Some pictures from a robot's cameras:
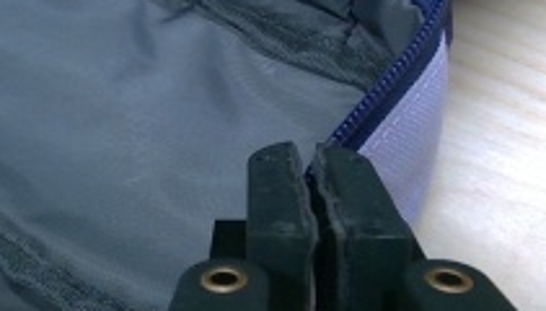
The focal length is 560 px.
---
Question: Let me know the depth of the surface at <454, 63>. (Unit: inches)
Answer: 6.3

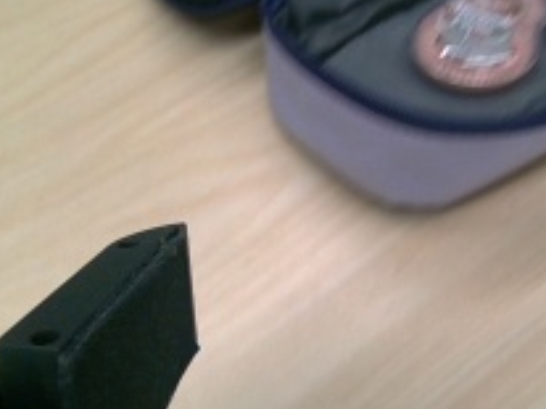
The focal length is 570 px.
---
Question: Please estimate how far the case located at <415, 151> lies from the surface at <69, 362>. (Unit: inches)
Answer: 5.0

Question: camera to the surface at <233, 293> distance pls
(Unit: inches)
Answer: 7.7

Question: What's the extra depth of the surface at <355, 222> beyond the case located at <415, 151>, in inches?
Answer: 1.3

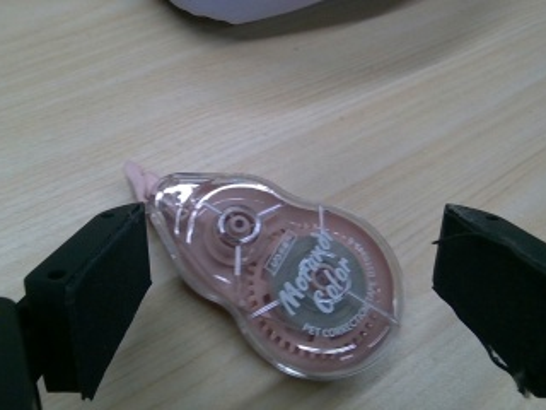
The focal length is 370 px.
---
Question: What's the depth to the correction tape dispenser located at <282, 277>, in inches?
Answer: 4.3

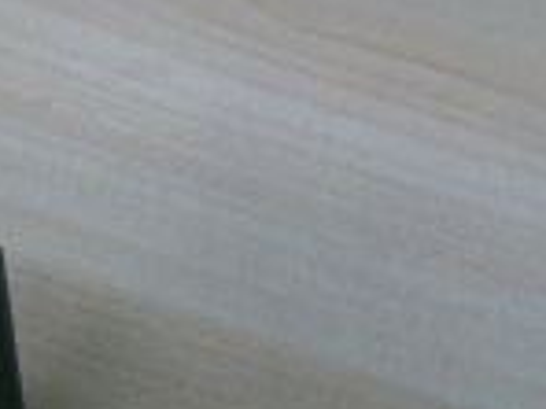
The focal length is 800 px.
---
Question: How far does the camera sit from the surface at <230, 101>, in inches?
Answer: 4.7

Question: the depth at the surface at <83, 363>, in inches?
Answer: 4.0

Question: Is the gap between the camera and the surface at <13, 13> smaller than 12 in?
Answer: yes

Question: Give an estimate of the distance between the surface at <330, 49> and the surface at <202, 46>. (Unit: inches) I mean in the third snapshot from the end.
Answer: 2.4

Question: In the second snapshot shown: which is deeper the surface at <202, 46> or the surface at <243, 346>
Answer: surface at <202, 46>

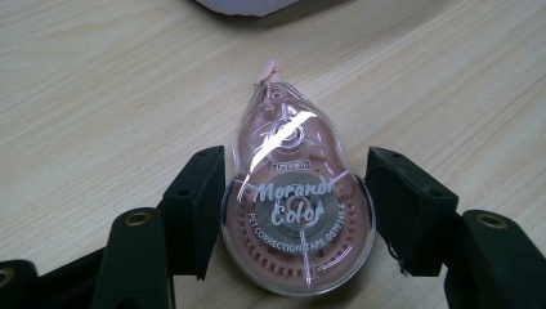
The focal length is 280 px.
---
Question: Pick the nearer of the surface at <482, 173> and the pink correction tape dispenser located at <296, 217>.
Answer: pink correction tape dispenser located at <296, 217>

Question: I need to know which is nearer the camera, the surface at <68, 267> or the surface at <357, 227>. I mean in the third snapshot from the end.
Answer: surface at <68, 267>

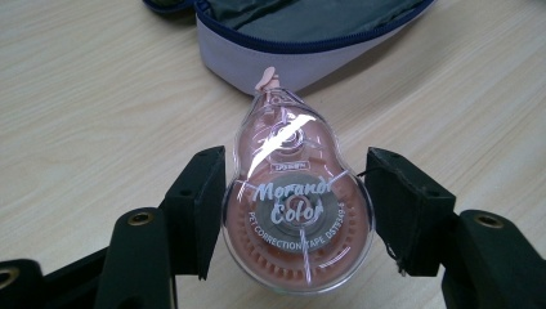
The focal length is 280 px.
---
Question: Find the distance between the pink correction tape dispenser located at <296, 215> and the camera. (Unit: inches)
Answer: 3.1

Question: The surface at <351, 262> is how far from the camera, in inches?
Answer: 3.0

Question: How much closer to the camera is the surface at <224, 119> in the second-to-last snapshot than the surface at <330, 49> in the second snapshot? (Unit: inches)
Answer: 4.9

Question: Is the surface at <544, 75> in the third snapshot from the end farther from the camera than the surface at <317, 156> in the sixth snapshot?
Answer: yes

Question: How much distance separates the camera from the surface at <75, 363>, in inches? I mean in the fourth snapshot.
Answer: 4.0

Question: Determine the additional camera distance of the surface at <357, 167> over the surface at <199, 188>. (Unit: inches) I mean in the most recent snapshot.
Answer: 3.8

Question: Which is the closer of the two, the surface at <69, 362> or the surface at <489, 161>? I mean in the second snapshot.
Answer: surface at <69, 362>

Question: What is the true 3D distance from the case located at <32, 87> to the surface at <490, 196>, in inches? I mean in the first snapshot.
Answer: 5.5

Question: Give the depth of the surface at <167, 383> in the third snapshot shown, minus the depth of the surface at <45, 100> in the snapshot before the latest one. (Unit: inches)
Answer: -1.2

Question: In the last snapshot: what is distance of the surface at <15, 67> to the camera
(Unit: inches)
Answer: 9.2

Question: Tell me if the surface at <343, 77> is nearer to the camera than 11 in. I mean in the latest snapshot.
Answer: yes

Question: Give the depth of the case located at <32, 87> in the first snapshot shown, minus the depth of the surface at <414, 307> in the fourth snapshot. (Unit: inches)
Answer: 2.9

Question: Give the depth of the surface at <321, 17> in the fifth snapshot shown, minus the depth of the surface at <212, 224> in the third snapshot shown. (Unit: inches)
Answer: 1.8

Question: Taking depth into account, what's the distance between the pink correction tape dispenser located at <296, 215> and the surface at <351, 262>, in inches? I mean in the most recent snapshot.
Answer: 0.8

